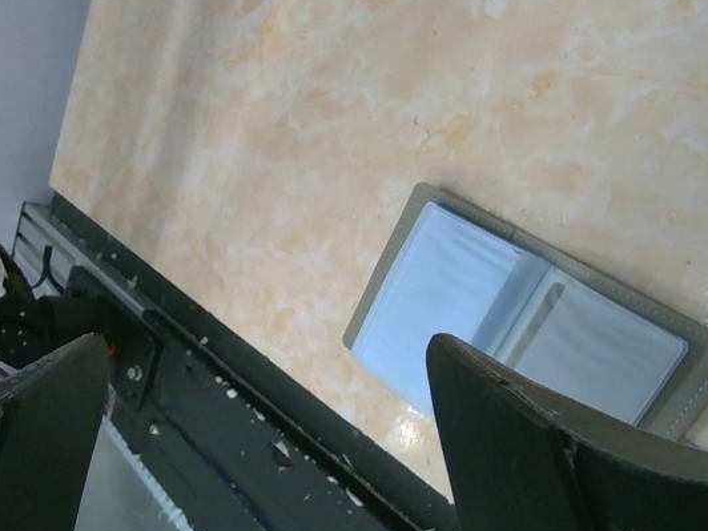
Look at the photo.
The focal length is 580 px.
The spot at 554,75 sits 11 inches from the camera.
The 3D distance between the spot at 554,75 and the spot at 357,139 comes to 5 inches.
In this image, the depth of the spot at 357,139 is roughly 14 inches.
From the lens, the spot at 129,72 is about 22 inches away.
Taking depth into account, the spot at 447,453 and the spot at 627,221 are 7 inches apart.
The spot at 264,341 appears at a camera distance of 16 inches.
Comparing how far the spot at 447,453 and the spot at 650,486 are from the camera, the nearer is the spot at 650,486.
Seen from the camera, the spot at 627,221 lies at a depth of 10 inches.
